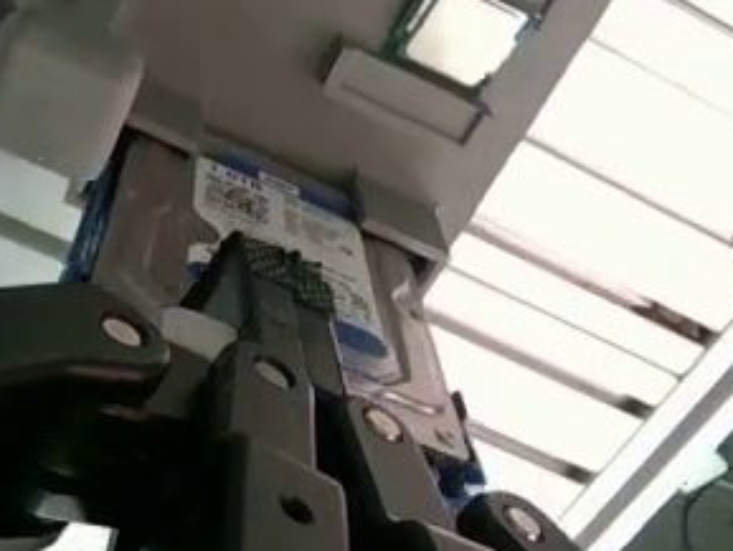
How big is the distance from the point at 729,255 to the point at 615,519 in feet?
0.437

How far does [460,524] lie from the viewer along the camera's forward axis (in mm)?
121

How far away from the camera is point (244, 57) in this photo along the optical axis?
34.8 cm

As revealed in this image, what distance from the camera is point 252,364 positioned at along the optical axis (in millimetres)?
125

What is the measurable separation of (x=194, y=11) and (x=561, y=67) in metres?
0.126

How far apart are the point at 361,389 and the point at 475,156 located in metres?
0.148

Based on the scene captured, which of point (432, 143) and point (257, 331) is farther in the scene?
point (432, 143)

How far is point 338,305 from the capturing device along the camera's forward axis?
0.284 m

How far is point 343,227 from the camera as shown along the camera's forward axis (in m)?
0.340

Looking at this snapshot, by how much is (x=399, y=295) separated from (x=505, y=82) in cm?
9.4

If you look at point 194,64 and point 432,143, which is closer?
point 194,64

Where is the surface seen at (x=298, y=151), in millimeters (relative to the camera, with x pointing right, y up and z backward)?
(-25, 44, -365)

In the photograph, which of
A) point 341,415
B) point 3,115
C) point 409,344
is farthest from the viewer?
point 409,344

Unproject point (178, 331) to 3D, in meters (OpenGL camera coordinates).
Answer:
(-0.025, -0.007, -0.132)

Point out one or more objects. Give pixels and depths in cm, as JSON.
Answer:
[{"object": "disk", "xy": [282, 222], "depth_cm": 31.8}]

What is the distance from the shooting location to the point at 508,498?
126mm

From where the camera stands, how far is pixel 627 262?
41.2 centimetres

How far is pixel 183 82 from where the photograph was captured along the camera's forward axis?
349 millimetres
